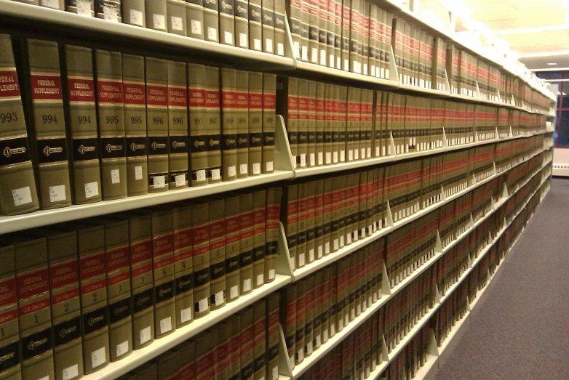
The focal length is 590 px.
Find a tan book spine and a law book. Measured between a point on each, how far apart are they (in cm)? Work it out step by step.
Tan book spine: pixel (82, 123), depth ≈ 95.2 cm
Law book: pixel (44, 122), depth ≈ 90.0 cm
Offset across the image ≈ 4.0 cm
Depth offset = 95.2 - 90.0 = 5.2 cm
Distance = √(offset across the image² + depth offset²) = √(4.0² + 5.2²) = 6.6 cm
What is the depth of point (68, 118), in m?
0.944
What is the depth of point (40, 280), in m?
0.925
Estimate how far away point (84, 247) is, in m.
0.983
